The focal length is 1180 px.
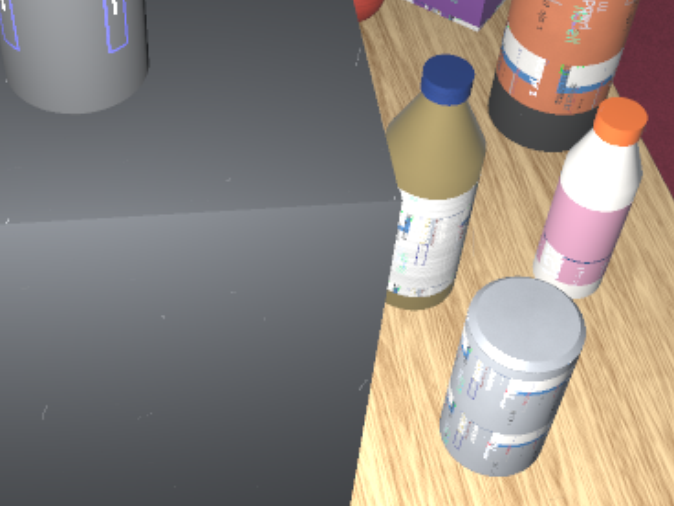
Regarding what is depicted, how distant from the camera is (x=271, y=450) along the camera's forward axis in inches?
24.58

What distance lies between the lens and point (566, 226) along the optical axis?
776mm

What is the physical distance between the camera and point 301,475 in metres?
0.650

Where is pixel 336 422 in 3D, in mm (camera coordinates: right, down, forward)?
(0, 87, 612)

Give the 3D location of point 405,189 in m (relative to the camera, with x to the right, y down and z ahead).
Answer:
(0.042, -0.039, 0.722)

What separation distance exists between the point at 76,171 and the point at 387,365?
344 mm

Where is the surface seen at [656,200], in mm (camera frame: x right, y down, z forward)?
(239, -39, 890)

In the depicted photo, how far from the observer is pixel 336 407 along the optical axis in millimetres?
601

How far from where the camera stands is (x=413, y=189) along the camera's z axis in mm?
719

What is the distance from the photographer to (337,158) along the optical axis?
1.631 feet

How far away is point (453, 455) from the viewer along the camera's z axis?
0.731 meters

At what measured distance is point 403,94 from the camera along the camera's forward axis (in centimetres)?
94.5

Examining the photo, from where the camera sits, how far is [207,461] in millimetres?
624
